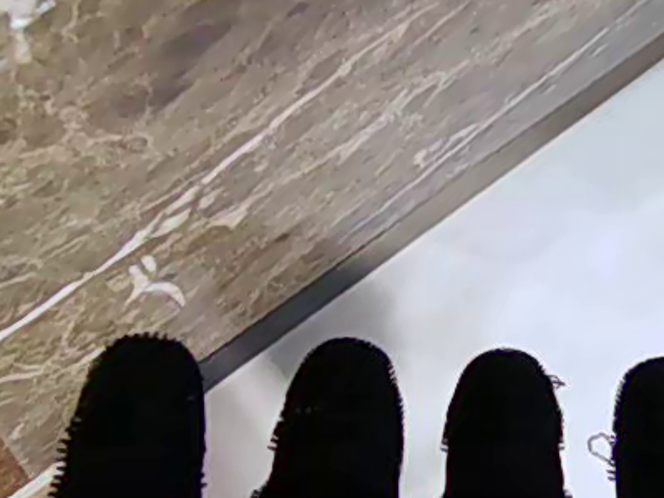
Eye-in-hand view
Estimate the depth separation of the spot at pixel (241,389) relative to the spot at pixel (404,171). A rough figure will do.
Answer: 13 centimetres
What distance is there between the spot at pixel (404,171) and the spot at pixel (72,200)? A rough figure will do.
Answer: 20 centimetres
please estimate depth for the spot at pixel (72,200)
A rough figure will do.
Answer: 25 centimetres
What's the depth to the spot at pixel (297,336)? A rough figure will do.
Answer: 57 centimetres
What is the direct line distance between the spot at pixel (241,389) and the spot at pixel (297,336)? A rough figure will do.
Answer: 5 centimetres
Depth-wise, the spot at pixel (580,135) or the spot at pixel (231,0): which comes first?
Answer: the spot at pixel (231,0)
